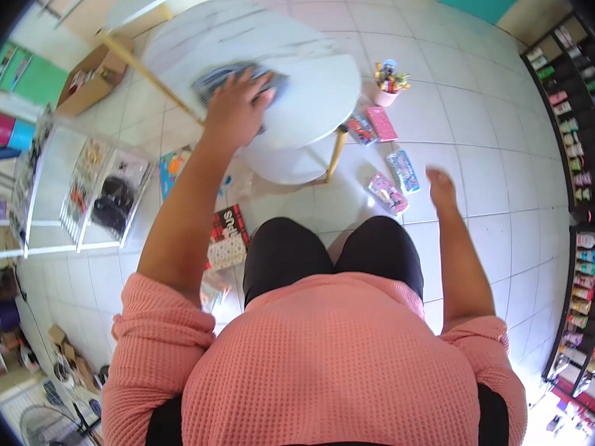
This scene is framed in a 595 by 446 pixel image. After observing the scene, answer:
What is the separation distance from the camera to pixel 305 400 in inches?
6.38

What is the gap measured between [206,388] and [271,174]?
1.986ft

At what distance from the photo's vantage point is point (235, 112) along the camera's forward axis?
1.018 feet

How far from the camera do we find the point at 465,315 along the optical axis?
1.020 feet

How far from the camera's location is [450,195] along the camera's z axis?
39.6cm

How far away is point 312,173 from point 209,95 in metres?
0.38

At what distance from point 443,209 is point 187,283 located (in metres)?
0.48

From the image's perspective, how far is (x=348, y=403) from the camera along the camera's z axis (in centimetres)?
15.3

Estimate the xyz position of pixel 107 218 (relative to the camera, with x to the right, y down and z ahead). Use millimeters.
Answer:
(-785, -26, 706)

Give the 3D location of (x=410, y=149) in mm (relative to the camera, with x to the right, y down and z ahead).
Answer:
(426, -281, 760)

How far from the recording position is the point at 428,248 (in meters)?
0.74

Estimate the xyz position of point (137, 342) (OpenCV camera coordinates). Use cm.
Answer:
(-17.2, 12.5, 17.3)

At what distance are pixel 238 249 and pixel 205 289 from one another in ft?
0.61

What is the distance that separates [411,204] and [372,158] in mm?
213

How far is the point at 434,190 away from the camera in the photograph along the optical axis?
417mm

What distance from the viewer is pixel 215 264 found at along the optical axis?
2.389 ft

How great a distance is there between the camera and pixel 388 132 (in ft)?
2.37
